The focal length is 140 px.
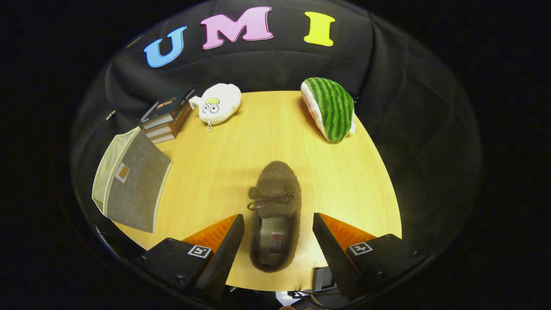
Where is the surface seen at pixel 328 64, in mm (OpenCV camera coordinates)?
(267, -593, 557)

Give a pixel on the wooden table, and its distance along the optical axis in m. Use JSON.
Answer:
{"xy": [353, 181], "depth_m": 0.294}

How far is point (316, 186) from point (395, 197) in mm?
218

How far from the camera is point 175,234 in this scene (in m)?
0.222

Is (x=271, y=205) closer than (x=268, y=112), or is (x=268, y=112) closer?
(x=271, y=205)

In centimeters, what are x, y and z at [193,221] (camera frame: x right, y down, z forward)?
(-19.2, 15.8, 24.9)

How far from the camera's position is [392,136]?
0.550 meters

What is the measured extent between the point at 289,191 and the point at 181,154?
36.8 cm

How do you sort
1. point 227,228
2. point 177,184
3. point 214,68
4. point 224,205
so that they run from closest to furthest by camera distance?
point 227,228 < point 224,205 < point 177,184 < point 214,68

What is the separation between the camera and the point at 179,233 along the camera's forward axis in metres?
0.225

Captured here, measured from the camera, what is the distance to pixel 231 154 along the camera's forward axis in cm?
36.0

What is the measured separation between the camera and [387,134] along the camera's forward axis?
58.7cm

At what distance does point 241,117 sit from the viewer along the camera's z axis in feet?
1.514

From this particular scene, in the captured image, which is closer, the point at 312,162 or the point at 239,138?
the point at 312,162

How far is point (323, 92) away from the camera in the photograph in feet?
1.088

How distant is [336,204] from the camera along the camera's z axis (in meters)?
0.262

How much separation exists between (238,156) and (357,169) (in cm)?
30.5

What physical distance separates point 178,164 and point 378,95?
969 mm

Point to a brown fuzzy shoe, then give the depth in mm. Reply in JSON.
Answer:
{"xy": [275, 215], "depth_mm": 204}

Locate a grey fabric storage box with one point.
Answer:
(131, 185)
